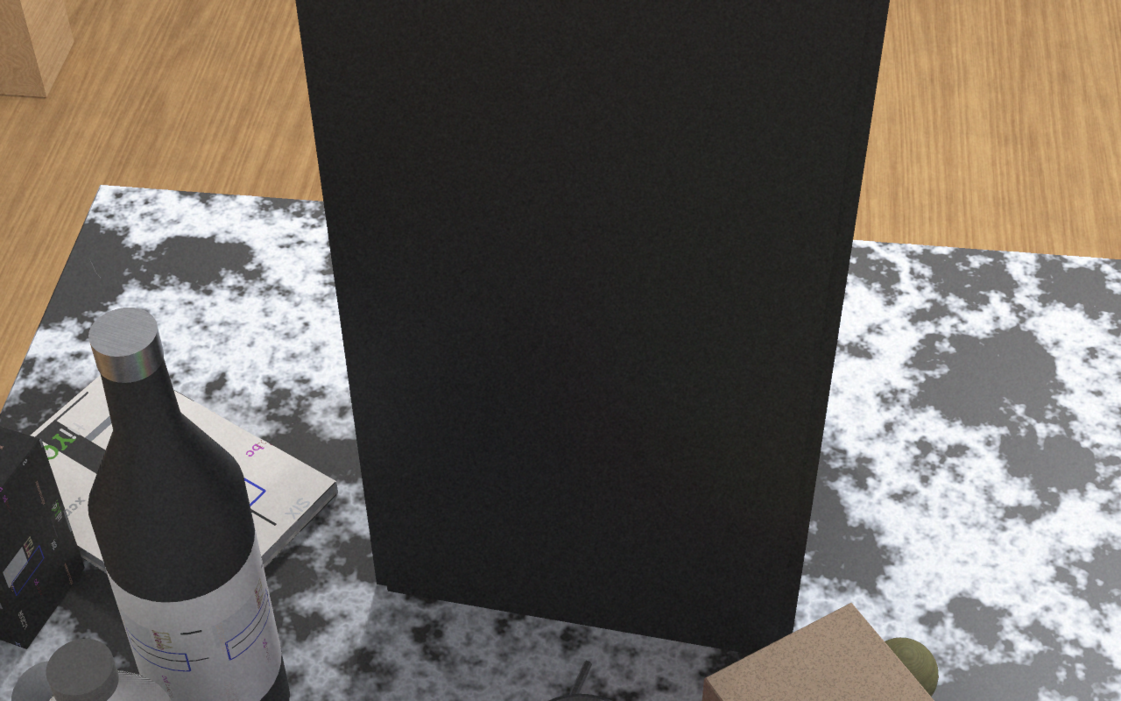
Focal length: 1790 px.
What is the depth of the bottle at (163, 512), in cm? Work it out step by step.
Actual span ≈ 7.4 cm
Edges: (93, 528), (247, 495)
Span in the image = √((247 − 93)² + (528 − 495)²) = 157 px
Distance from the camera = focal length × actual span / span in the image = 1790 × 7.4 / 157 = 84.4 cm
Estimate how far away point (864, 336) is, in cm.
119.8
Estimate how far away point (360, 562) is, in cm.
107.3
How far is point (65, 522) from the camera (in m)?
1.034
